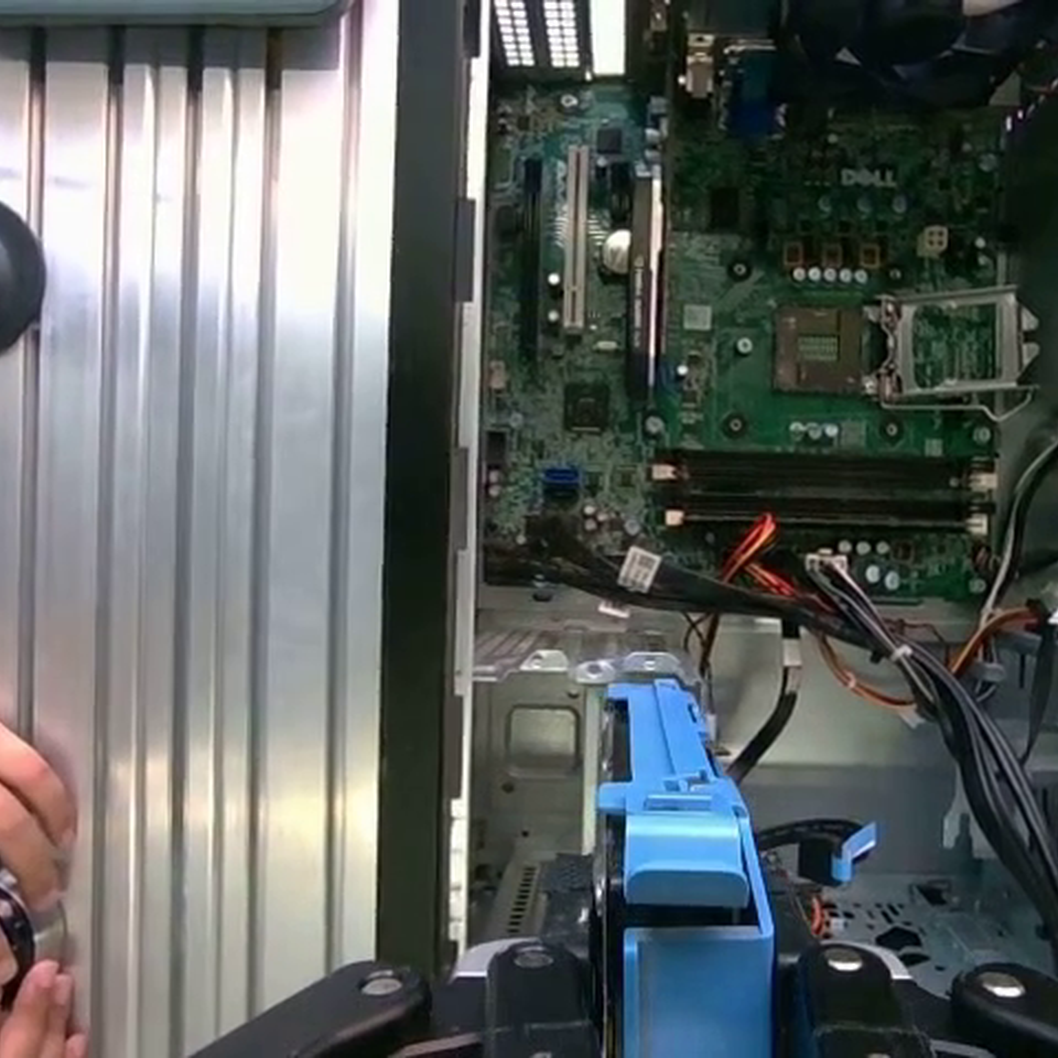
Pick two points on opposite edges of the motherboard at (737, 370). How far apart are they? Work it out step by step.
True span: about 20.5 cm
Opposite edges: (724, 555), (756, 128)
Span in pixels = sqrt((756 - 724)^2 + (555 - 128)^2) = 428 px
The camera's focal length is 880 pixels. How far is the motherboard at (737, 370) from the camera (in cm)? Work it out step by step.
Depth = focal length * true span / span in pixels = 880 * 20.5 / 428 = 42.1 cm
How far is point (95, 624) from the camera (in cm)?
43.6
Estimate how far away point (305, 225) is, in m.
0.434
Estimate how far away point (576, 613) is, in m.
0.430
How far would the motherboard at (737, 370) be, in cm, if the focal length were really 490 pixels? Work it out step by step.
Depth = focal length * true span / span in pixels = 490 * 20.5 / 428 = 23.5 cm
